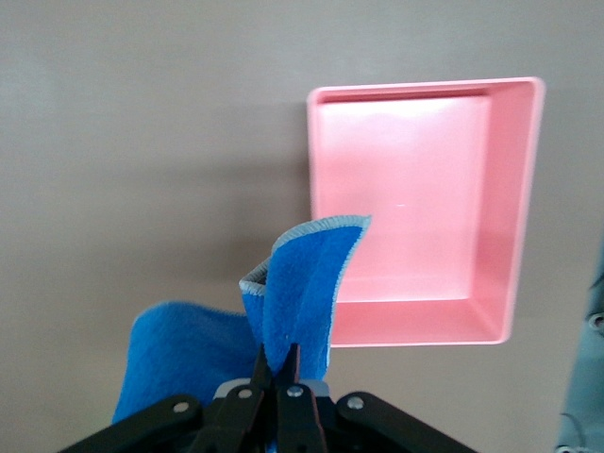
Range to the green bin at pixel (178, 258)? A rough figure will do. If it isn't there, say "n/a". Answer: n/a
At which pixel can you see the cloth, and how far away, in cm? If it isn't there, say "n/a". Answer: (293, 293), 15 cm
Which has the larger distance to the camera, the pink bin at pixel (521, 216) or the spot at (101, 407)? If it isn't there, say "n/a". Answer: the spot at (101, 407)
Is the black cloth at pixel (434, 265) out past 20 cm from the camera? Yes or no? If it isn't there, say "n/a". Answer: n/a
